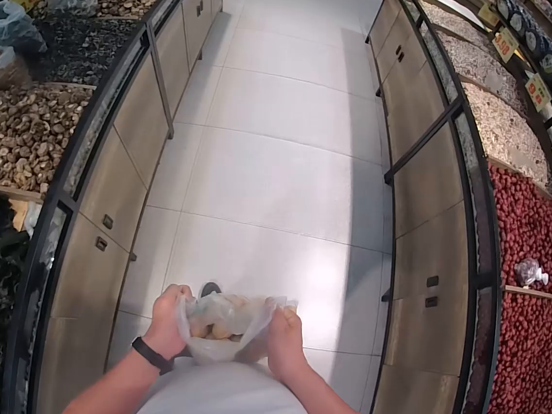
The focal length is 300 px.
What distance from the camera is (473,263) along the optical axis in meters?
0.97

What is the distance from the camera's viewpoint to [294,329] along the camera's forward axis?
1.436ft

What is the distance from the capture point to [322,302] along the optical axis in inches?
61.99

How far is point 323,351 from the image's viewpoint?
1416mm

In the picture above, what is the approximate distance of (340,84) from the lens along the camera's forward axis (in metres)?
2.23

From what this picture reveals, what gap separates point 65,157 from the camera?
2.221ft

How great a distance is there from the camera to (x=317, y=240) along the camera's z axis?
5.630 feet

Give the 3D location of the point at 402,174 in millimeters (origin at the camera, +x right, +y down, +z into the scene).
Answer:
(786, -217, 1723)

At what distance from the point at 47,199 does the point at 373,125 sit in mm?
2070

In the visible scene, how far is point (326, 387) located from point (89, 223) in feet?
2.96

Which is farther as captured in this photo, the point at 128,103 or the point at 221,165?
the point at 221,165

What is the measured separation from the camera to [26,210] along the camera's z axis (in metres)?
0.63

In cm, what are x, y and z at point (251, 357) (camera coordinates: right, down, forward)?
(-3.9, 27.8, 50.4)

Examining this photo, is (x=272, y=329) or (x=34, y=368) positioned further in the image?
(x=34, y=368)

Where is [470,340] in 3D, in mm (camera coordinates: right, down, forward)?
(740, 439, 842)

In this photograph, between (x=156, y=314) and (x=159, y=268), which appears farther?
(x=159, y=268)

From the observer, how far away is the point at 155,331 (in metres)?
0.40

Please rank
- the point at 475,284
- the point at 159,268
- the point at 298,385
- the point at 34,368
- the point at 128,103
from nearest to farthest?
the point at 298,385, the point at 34,368, the point at 475,284, the point at 128,103, the point at 159,268

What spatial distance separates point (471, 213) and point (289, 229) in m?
1.00

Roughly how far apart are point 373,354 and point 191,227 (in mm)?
1265

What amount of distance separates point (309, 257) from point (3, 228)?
1.46 m

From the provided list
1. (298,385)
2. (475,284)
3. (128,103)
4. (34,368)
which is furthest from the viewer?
(128,103)

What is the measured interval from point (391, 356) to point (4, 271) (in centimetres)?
164.1
